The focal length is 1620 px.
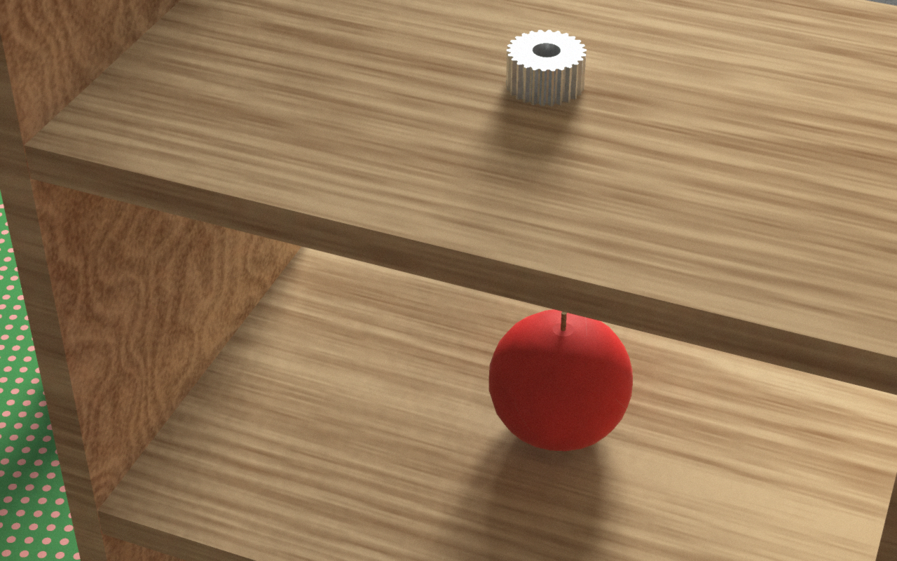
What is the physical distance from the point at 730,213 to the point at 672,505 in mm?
210

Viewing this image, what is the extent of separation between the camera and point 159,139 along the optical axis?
2.058ft

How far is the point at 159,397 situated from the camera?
2.577ft

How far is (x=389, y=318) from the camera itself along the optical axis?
0.860m

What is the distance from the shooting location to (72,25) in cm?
63.7

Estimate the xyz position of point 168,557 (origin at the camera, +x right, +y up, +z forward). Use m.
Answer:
(-0.145, -0.144, 0.839)

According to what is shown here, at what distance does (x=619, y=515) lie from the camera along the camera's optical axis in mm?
749

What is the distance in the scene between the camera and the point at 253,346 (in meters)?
0.843

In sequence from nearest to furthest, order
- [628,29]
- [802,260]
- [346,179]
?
1. [802,260]
2. [346,179]
3. [628,29]

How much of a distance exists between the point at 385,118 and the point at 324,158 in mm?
35

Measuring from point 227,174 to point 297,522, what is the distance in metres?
0.205

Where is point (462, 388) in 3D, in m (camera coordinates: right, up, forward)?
(0.007, -0.055, 0.817)

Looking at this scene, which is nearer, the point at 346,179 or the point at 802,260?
the point at 802,260

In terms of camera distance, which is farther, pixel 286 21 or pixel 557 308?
pixel 286 21

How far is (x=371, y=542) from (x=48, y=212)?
0.211m

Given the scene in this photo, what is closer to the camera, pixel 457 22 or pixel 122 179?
pixel 122 179

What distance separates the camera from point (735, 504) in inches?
29.71

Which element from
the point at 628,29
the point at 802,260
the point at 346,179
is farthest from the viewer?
the point at 628,29

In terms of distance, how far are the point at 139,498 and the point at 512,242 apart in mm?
274

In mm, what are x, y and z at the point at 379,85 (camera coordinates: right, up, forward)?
(-28, 79, 658)

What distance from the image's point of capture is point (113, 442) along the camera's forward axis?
0.752 m

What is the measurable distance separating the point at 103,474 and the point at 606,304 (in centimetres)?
29.8

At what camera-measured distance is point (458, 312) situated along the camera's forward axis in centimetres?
86.4
